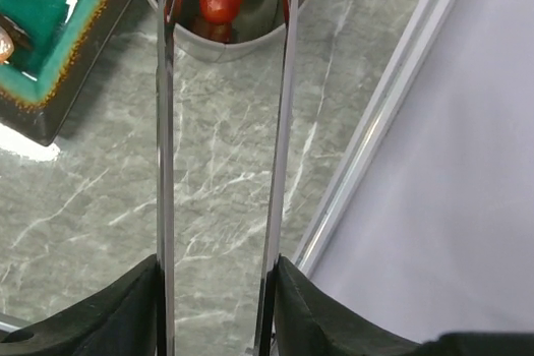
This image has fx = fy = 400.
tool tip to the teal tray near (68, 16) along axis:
25.9 cm
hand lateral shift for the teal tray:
left: 13.4 cm
